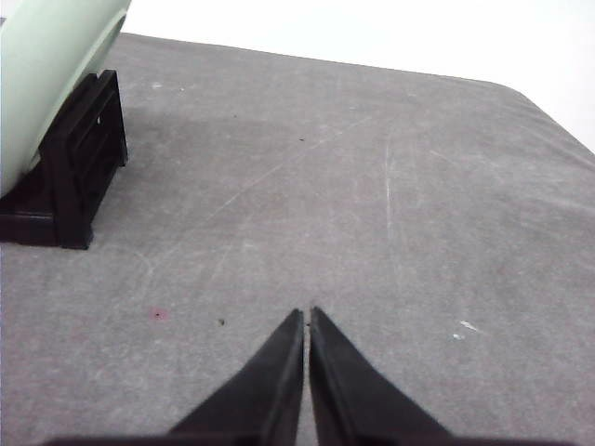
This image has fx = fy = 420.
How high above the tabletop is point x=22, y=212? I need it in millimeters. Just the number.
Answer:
24
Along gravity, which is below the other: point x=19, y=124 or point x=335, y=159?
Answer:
point x=335, y=159
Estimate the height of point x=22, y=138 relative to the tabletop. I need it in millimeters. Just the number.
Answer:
89
